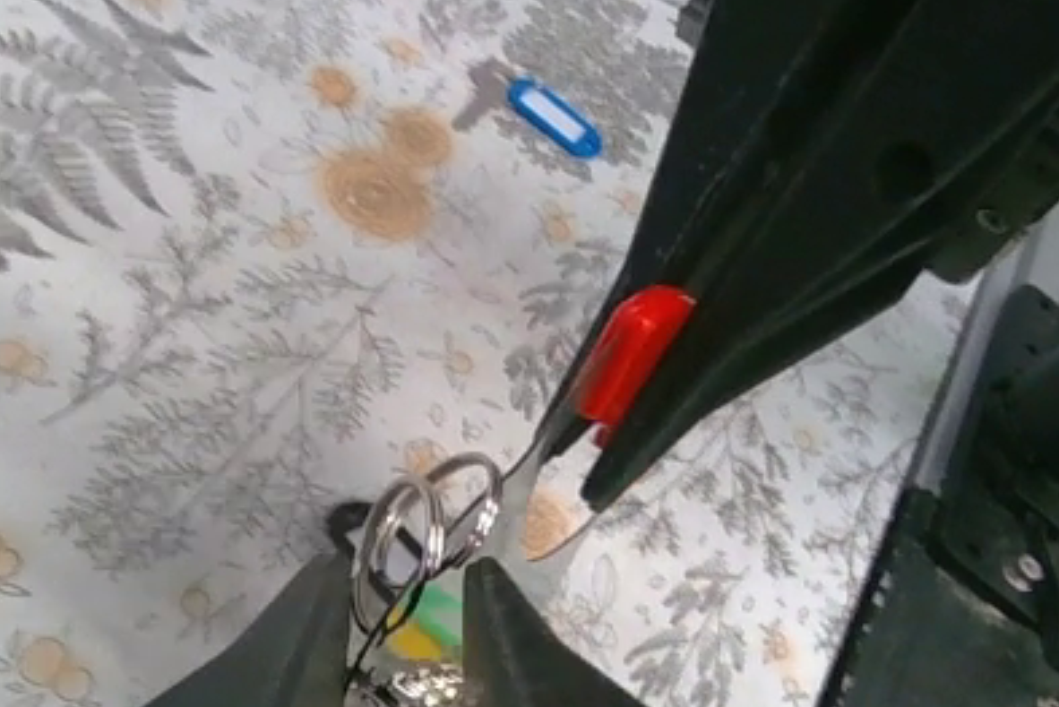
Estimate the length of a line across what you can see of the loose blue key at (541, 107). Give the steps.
Actual size ≈ 5.2 cm
Endpoints: (509, 81), (601, 155)
Size in pixels = √((601 - 509)² + (155 - 81)²) = 118 px
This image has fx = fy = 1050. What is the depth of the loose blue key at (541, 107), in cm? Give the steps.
Distance = focal length · actual size / size in pixels = 1050 · 5.2 / 118 = 46.3 cm
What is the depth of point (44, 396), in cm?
30.5
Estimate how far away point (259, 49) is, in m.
0.412
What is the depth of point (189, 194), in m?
0.363
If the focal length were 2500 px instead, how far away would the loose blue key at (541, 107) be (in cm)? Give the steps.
Distance = focal length · actual size / size in pixels = 2500 · 5.2 / 118 = 110.2 cm
